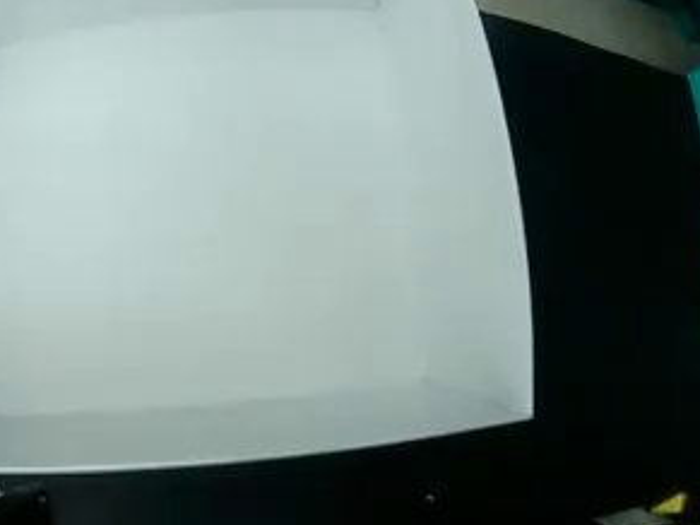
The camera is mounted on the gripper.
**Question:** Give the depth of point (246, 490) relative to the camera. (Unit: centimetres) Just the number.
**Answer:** 32.1

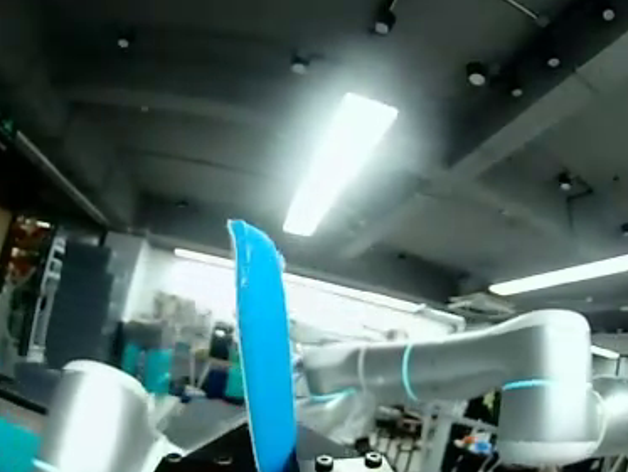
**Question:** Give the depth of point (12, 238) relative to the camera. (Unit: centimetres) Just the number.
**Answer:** 314.3

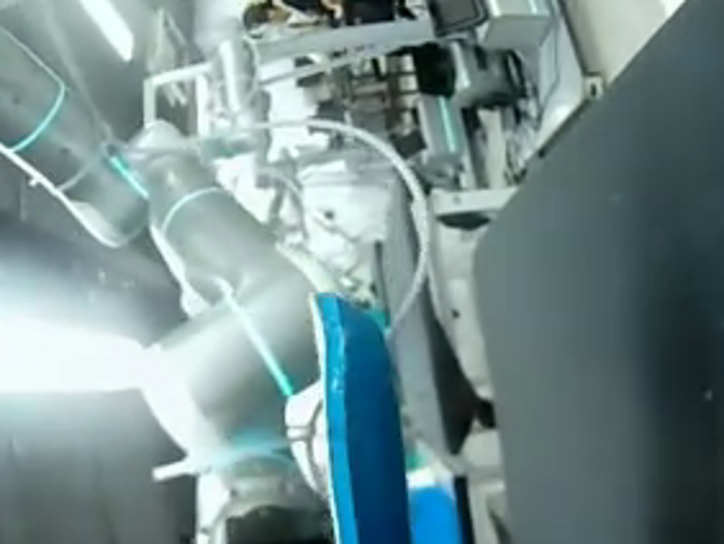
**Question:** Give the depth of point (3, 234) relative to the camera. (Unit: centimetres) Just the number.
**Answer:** 270.2

